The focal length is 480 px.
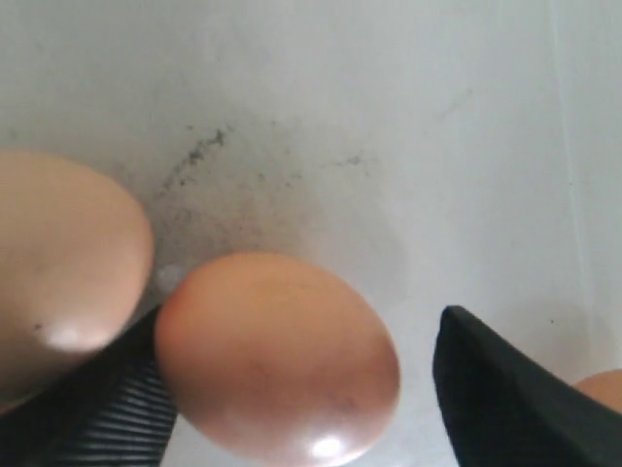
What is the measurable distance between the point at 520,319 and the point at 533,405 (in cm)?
8.0

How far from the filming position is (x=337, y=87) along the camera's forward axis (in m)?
0.114

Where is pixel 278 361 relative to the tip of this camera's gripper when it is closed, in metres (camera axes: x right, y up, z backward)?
(-0.005, 0.005, 0.033)

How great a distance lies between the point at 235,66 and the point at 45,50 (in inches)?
1.49

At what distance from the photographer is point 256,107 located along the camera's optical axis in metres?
0.111

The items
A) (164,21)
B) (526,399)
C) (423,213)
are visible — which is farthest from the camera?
(423,213)

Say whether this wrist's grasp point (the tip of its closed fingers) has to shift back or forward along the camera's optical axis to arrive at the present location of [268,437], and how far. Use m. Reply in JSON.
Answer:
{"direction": "back", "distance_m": 0.033}

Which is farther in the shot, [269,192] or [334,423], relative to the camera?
[269,192]

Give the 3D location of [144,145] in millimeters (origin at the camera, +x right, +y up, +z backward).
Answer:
(-37, 15, -107)

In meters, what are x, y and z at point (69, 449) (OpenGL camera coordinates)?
(-0.034, -0.034, -0.069)

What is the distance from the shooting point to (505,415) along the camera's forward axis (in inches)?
3.29

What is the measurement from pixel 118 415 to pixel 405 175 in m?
0.085

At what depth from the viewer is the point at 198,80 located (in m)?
0.106

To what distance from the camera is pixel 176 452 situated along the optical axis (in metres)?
0.128

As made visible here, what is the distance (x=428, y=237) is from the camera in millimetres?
133

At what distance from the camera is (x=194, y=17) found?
10.2 cm

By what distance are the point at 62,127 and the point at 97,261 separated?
3.3cm

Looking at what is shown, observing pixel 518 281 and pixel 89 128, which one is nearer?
pixel 89 128

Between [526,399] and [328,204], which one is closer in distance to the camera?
[526,399]

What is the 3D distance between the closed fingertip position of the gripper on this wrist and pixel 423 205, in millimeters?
47

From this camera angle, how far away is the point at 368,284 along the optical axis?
0.436 feet

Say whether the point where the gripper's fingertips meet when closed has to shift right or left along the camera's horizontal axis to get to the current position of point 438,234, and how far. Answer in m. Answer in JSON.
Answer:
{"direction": "right", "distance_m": 0.037}

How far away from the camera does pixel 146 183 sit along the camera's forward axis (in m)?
0.110

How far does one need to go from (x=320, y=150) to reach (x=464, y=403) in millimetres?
65

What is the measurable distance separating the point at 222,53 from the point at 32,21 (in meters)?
0.037

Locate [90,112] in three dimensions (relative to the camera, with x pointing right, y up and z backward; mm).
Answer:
(-46, 21, -103)

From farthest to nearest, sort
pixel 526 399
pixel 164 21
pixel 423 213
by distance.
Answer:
pixel 423 213, pixel 164 21, pixel 526 399
